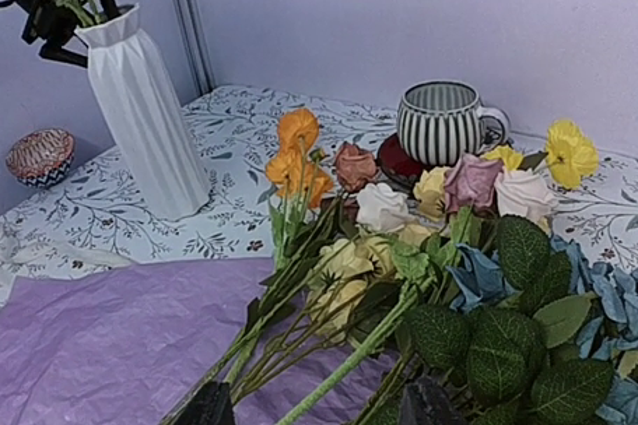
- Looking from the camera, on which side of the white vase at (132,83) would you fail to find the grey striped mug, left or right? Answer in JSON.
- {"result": "left"}
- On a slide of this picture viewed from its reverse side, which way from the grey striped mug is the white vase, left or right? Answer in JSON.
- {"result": "right"}
